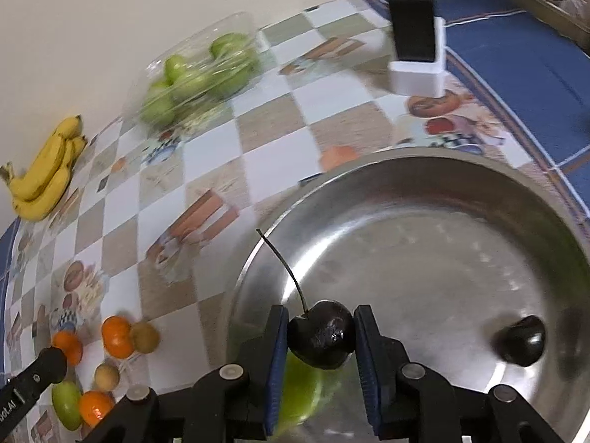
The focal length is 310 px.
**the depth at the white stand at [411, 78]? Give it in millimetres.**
Maybe 233mm.

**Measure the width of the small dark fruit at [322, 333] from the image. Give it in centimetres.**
2.6cm, roughly.

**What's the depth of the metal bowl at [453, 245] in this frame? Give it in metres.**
About 0.187m from the camera.

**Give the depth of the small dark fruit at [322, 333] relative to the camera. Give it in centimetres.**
Around 11.0cm.

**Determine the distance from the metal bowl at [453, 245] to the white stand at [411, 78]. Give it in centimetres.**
It comes to 15.1cm.

